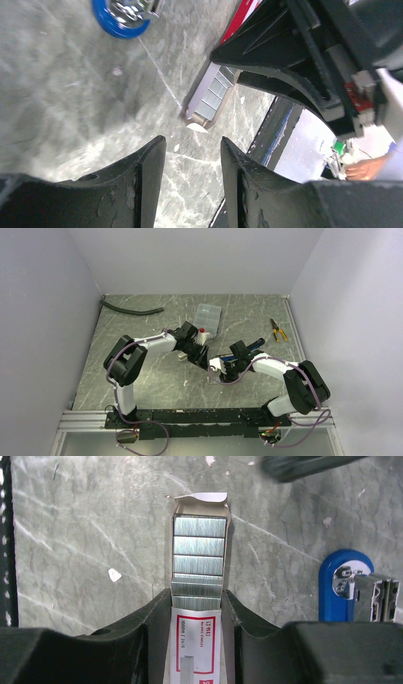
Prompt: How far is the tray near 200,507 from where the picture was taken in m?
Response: 0.139 metres

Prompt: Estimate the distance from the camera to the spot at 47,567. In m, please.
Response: 0.151 metres

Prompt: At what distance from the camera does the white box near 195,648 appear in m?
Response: 0.144 metres

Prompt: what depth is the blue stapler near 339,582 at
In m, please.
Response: 0.144 metres

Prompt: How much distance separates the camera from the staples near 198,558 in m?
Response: 0.143 metres

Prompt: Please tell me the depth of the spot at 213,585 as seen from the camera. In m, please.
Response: 0.144 metres

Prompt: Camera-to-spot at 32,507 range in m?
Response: 0.144 metres

